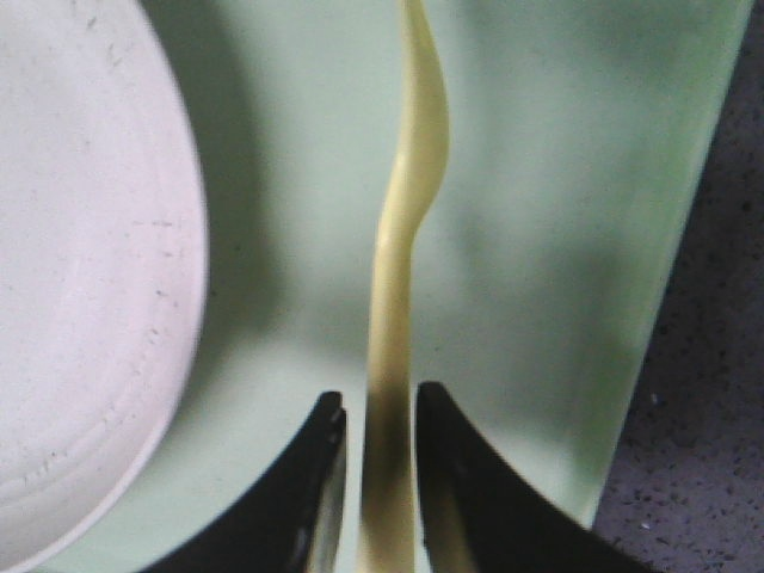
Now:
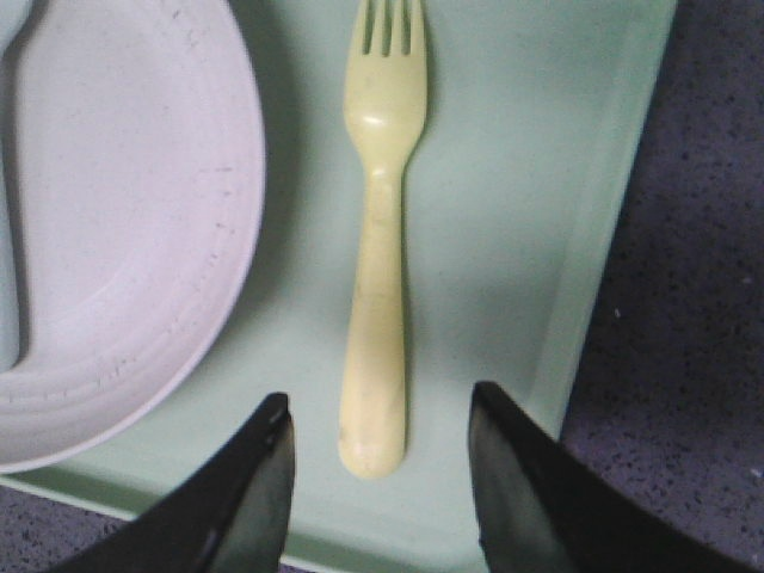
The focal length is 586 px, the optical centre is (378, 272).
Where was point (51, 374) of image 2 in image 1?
out of view
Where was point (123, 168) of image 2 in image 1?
[38, 219]
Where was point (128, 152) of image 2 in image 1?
[43, 198]
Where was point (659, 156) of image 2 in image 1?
[716, 203]
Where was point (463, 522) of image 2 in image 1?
out of view
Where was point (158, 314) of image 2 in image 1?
[91, 398]
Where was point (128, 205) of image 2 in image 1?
[47, 265]
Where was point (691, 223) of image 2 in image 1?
[753, 287]
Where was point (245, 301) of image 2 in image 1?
[199, 378]
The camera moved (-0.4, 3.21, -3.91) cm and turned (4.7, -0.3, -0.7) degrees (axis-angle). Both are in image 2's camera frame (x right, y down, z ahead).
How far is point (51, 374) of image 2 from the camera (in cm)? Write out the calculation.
Match in image 1: out of view, so can't triangulate
Estimated depth ≈ 20.2 cm
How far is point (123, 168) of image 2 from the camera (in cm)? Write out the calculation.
Match in image 1: (38, 219)
Lens distortion: small
With the camera's turn undone = (38, 219) rotated by (-4.7, 0.3, 0.7) degrees = (44, 263)
Parallax in y = 263 - 168 = 95 px
Pixels from centre = 263 - 272 = -9 px
Depth = (focal length × move down - pixels from centre × move ahead) / parallax = (586 × 3.21 - (-9) × (-3.91)) / 95 = (1881.06 - 35.19) / 95 = 1845.87 / 95 = 19.4 cm
